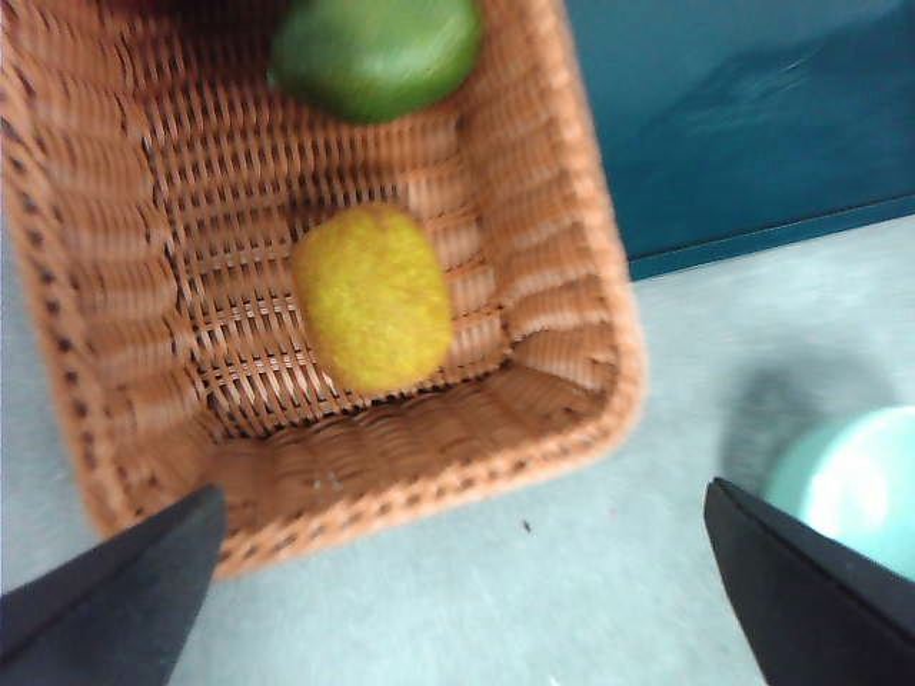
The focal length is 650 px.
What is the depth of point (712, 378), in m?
0.324
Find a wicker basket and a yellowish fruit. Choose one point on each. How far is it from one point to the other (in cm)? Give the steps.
Wicker basket: at (572, 306), depth ≈ 25.3 cm
Yellowish fruit: at (373, 299), depth ≈ 22.7 cm
Gap across the image ≈ 7.4 cm
Depth gap = 25.3 - 22.7 = 2.6 cm
Total distance = √(gap across the image² + depth gap²) = √(7.4² + 2.6²) = 7.8 cm
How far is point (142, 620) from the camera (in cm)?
9.7
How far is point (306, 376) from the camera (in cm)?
26.4
